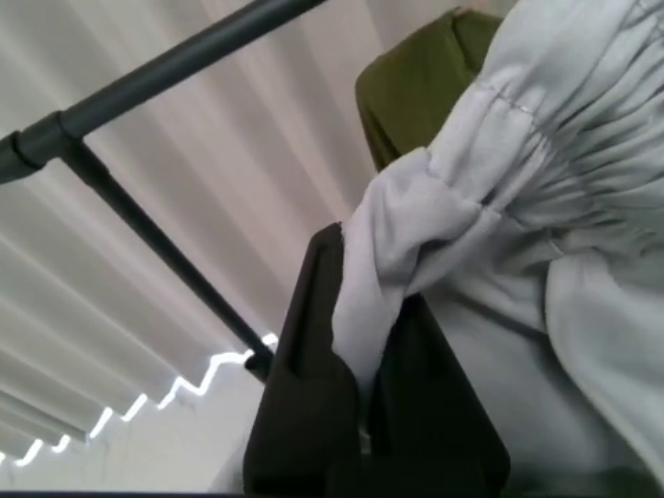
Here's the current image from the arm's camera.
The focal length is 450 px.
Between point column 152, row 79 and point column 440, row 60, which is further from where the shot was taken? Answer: Between point column 440, row 60 and point column 152, row 79, the one lying at greater depth is point column 440, row 60.
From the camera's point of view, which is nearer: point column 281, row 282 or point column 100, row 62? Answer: Point column 281, row 282 and point column 100, row 62 differ in depth, and the closer of them is point column 100, row 62.
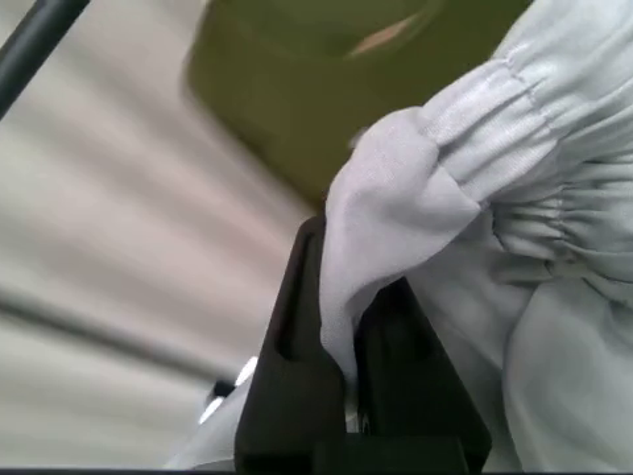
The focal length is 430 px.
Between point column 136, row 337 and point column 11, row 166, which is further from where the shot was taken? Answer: Between point column 11, row 166 and point column 136, row 337, the one lying at greater depth is point column 136, row 337.
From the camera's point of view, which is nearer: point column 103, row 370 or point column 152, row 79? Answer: Point column 103, row 370 and point column 152, row 79 differ in depth, and the closer of them is point column 152, row 79.
